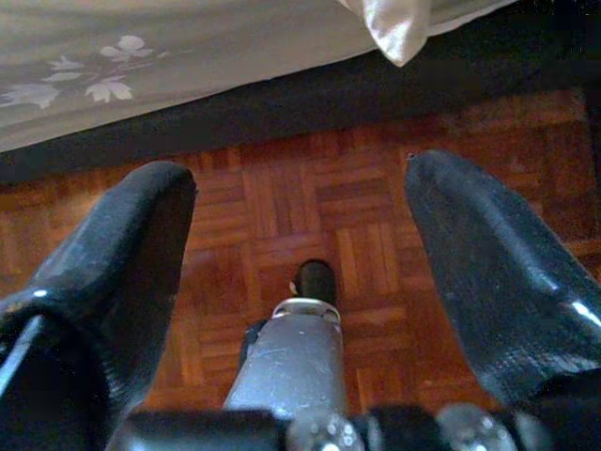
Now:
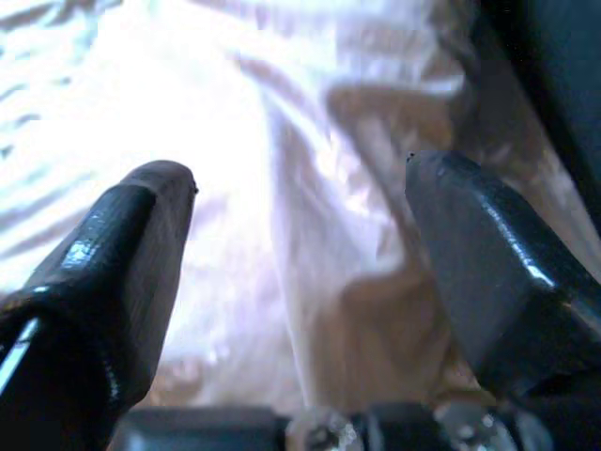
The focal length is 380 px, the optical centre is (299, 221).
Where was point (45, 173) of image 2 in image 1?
out of view
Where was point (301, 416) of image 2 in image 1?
on the gripper
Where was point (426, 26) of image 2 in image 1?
out of view
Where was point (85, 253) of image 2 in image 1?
on the gripper
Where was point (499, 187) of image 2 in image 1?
on the gripper
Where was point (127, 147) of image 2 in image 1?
out of view
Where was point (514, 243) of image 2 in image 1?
on the gripper
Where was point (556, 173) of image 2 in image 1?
out of view
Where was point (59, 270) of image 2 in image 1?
on the gripper
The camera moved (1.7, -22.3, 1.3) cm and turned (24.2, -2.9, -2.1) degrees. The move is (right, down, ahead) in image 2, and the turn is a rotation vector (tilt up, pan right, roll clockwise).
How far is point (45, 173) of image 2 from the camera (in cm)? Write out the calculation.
Same point in image 1: out of view, so can't triangulate
Estimated depth ≈ 27.3 cm
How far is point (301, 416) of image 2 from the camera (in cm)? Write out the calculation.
Same point in image 1: it moves with the camera, so can't triangulate
Estimated depth ≈ 4.5 cm
